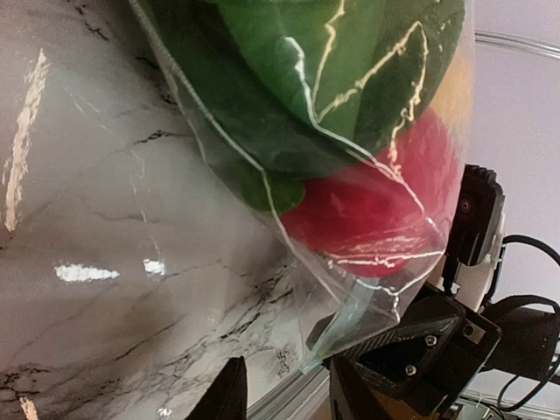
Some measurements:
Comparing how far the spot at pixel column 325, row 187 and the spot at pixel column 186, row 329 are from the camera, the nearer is the spot at pixel column 325, row 187.
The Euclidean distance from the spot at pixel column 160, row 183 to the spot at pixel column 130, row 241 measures 1.9 cm.
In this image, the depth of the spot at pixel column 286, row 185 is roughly 7.2 cm.
